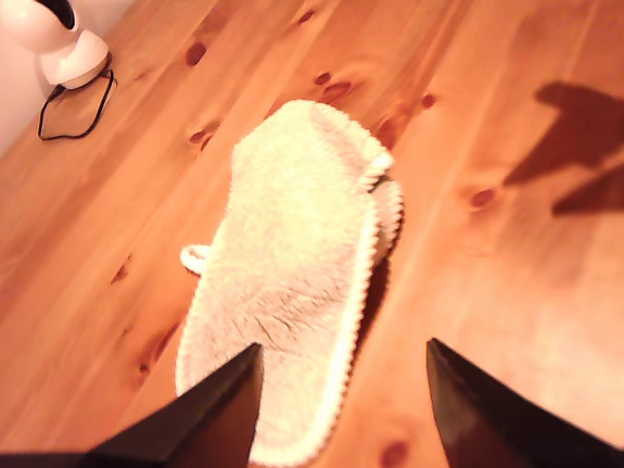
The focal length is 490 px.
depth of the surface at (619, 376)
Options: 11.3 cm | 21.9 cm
21.9 cm
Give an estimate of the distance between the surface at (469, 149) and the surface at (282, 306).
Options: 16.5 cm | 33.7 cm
16.5 cm
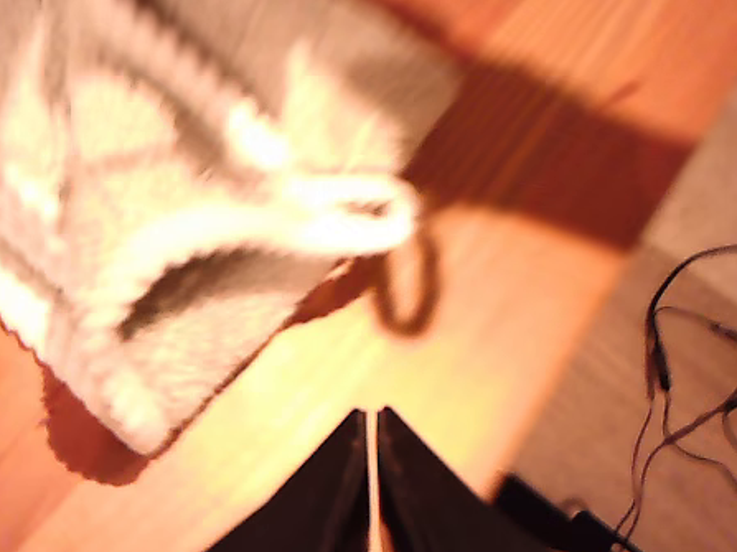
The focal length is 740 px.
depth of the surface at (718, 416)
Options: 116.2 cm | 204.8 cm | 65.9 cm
116.2 cm
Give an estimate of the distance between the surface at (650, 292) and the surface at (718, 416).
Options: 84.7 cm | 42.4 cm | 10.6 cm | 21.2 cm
21.2 cm
